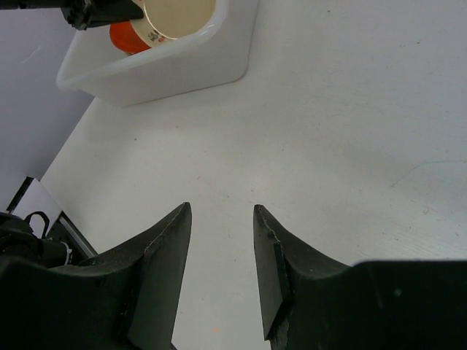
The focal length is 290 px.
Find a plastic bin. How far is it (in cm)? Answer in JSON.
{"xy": [209, 57], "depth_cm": 41.9}
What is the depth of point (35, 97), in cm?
67.0
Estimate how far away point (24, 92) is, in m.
0.65
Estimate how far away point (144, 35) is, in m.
0.48
